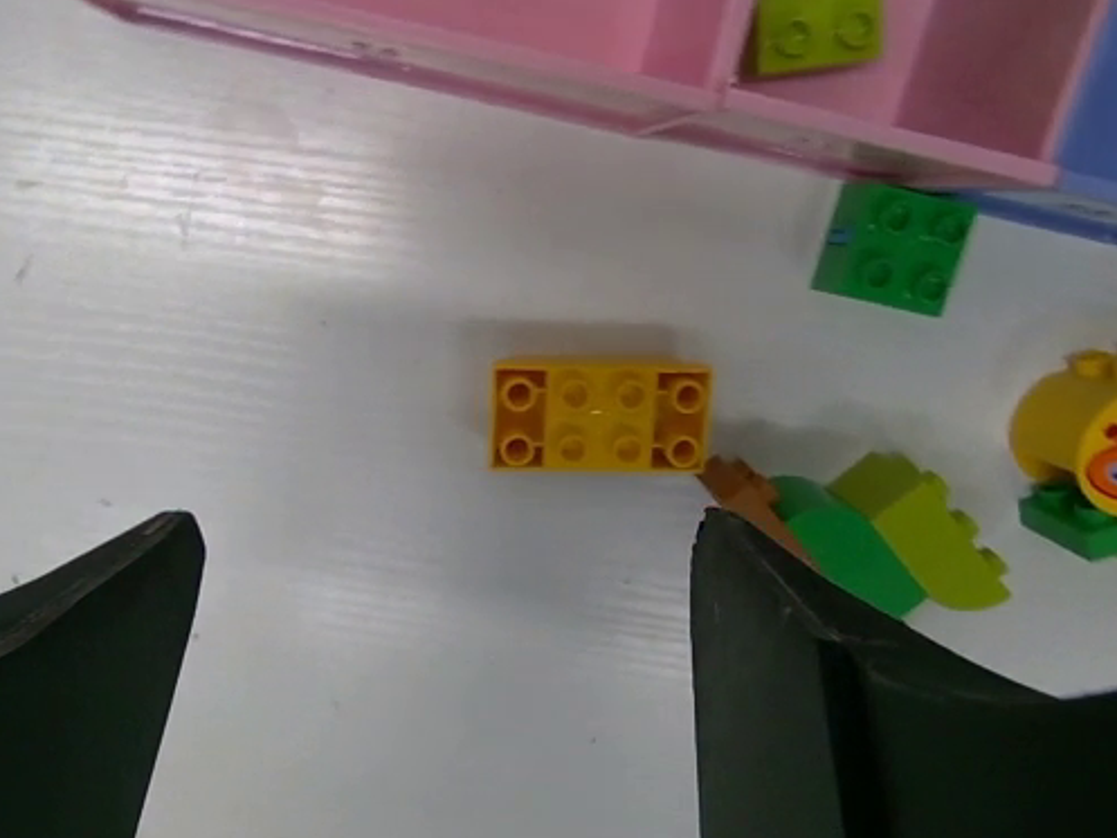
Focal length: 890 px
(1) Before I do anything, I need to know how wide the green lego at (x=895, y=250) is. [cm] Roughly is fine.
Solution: around 4 centimetres
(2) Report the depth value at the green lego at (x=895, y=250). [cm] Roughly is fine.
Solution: around 24 centimetres
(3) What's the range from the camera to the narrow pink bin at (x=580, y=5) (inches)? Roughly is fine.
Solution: around 10 inches
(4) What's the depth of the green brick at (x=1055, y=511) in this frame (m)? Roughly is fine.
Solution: around 0.27 metres
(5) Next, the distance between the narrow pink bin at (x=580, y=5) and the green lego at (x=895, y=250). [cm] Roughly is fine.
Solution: around 11 centimetres
